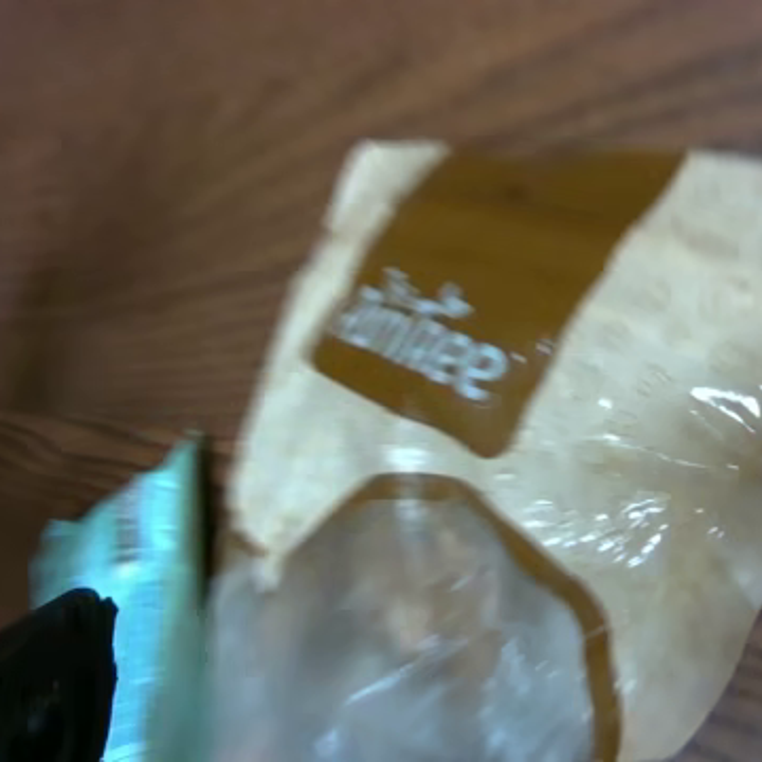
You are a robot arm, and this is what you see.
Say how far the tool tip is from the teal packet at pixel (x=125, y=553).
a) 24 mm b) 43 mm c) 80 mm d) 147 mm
d
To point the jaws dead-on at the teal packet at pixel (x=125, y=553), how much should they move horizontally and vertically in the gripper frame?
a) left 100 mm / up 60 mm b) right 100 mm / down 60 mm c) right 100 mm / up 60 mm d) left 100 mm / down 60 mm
d
